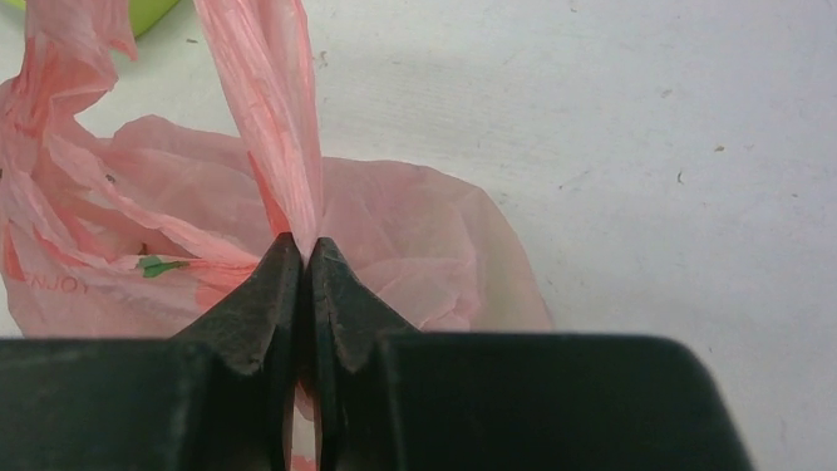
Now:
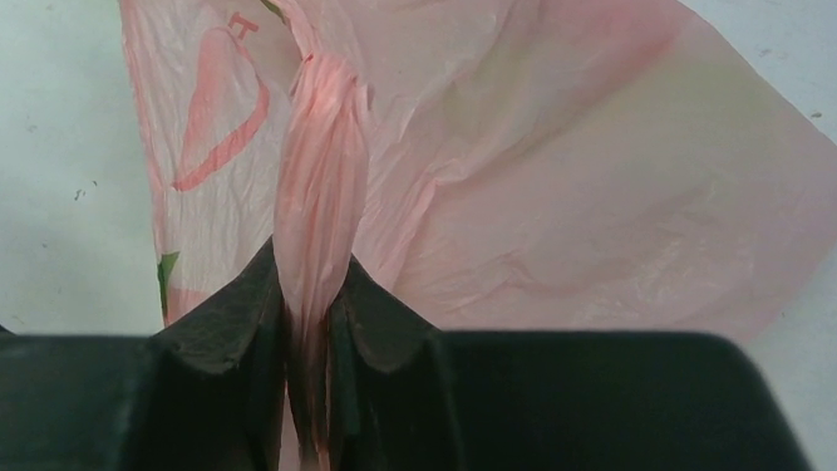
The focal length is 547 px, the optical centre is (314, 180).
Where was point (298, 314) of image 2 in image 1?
moved
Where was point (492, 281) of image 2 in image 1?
hidden
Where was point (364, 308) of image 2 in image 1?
on the gripper
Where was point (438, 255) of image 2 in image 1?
hidden
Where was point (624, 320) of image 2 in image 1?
hidden
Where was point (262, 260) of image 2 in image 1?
on the gripper
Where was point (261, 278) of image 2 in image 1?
on the gripper
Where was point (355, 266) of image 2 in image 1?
on the gripper
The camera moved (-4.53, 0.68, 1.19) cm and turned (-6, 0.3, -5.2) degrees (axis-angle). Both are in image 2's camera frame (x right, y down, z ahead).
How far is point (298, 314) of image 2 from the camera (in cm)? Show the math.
In image 1: it moved, so can't triangulate
Depth ≈ 10.3 cm
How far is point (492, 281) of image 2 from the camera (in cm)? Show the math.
In image 1: hidden, so can't triangulate
Depth ≈ 28.6 cm
